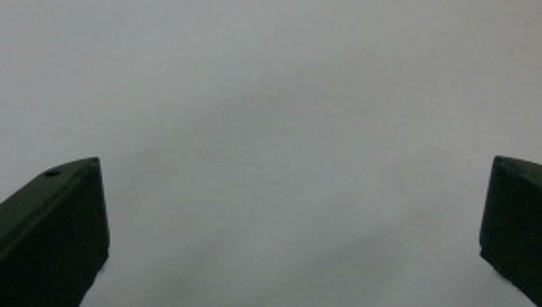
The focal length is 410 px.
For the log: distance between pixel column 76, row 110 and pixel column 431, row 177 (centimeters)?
13 cm

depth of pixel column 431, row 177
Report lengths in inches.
5 in

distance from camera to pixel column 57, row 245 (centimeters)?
7 cm

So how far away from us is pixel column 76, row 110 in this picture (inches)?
6 in

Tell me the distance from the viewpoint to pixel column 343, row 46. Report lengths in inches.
6 in

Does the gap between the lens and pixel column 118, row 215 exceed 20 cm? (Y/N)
N

